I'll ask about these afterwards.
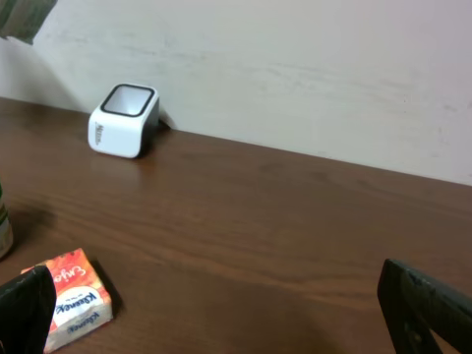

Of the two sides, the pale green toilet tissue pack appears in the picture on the left.
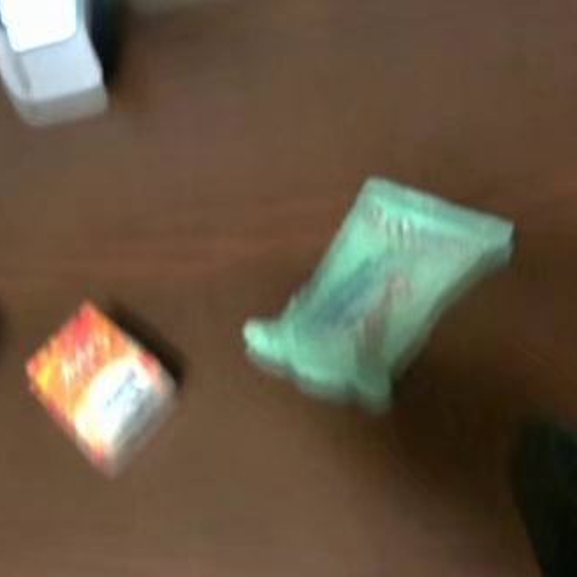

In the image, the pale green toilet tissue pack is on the right.
